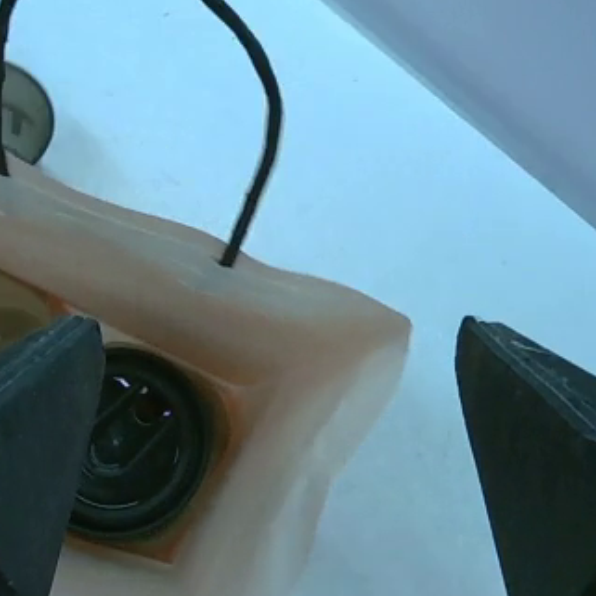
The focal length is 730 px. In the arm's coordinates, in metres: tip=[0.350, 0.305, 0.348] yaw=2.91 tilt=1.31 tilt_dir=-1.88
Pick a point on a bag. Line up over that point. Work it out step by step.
Bag: at (244, 320)
Going straight down, the gripper lands at: (145, 436)
Offset right in the picture: about 0.037 m
Offset up in the picture: about 0.048 m
Picture right, in the arm's axes = (cos(yaw), sin(yaw)) = (cos(2.91), sin(2.91)) = (-0.973, 0.230)
Picture up, in the arm's axes = (-sin(yaw), cos(yaw)) = (-0.230, -0.973)
Move = offset right * picture right + offset up * picture up = 0.037 * (-0.973, 0.230) + 0.048 * (-0.230, -0.973) = (-0.047, -0.038) m
Goal = tip + move = (0.350, 0.305) + (-0.047, -0.038) = (0.303, 0.267) m
Distance to move = sqrt((-0.047)^2 + (-0.038)^2) = 0.060 m
Lined up to begin with (within 0.02 m)? 0.060 >= 0.02, so no
